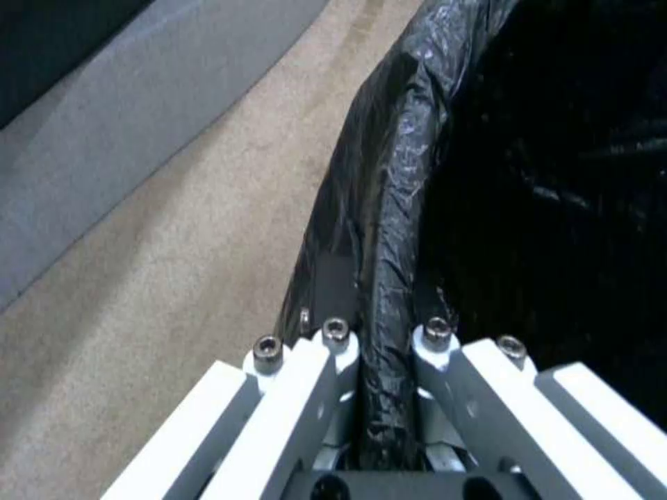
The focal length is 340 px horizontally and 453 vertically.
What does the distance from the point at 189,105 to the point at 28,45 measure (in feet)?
0.77

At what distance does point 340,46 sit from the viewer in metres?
0.76

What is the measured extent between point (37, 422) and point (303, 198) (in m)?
0.41

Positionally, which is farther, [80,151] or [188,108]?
[188,108]

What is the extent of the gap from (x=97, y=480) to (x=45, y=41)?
1.149 feet

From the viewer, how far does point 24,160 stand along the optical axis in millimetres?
373

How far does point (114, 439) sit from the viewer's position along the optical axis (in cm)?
38.6

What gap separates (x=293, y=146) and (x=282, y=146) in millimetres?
20

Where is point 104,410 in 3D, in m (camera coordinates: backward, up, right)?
(-0.398, -0.144, -0.271)

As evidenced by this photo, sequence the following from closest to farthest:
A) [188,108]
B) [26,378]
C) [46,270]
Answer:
[26,378] → [46,270] → [188,108]

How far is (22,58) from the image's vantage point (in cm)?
32.2

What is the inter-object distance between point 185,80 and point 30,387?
0.37m

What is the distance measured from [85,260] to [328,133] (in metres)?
0.42

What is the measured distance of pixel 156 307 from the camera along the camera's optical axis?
1.506 ft

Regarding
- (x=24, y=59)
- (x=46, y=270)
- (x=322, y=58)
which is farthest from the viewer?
(x=322, y=58)

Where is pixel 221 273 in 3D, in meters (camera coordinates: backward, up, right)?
(-0.492, -0.027, -0.161)

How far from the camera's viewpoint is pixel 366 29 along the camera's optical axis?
31.74 inches

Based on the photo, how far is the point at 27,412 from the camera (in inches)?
15.27

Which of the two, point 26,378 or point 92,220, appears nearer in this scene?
point 26,378

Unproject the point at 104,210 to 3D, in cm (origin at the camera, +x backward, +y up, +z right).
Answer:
(-49.7, 4.3, -33.8)

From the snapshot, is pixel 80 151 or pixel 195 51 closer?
pixel 80 151

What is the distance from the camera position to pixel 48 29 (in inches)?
13.09

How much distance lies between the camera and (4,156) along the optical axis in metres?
0.36
